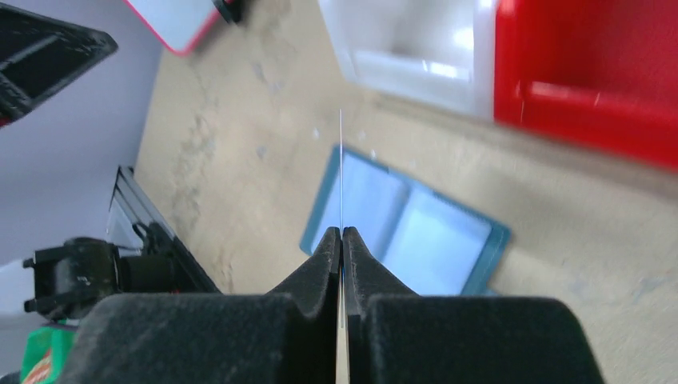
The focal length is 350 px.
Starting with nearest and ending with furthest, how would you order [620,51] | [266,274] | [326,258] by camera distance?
[326,258] < [620,51] < [266,274]

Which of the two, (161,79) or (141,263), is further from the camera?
(161,79)

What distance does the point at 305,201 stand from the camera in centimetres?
33.4

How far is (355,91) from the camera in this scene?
30.1 cm

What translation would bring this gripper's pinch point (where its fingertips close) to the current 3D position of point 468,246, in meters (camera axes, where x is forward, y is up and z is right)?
(0.080, -0.017, 0.083)

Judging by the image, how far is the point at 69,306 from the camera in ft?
1.18

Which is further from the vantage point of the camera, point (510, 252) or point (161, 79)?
point (161, 79)

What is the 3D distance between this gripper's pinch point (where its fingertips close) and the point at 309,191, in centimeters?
18.5

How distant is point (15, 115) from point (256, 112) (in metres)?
0.22

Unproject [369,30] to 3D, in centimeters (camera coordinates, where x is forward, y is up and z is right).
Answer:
(25.0, 12.1, 1.7)

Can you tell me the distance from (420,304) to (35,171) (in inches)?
29.26

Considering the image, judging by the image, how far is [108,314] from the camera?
0.107ft

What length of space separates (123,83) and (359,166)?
52.7 cm

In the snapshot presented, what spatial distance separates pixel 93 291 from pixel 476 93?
0.42m

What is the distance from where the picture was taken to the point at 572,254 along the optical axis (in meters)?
0.19

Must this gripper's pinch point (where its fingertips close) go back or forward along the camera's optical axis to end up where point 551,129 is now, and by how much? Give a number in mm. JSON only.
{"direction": "forward", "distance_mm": 24}

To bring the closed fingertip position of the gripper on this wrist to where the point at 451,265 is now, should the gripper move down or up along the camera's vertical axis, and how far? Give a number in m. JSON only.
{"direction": "down", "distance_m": 0.030}

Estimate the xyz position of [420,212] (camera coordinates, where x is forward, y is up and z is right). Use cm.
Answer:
(25.5, -1.1, 5.4)

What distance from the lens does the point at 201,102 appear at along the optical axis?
0.47 metres

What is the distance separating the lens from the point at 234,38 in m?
0.43

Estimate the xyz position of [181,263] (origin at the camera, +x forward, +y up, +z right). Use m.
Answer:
(0.472, -0.090, -0.224)

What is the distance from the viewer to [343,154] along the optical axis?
305mm

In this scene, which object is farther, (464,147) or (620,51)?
(464,147)

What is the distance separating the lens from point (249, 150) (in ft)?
1.30

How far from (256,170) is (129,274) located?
0.21 meters

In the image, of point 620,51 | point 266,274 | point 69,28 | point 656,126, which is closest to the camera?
point 656,126

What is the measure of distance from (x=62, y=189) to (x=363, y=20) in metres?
0.63
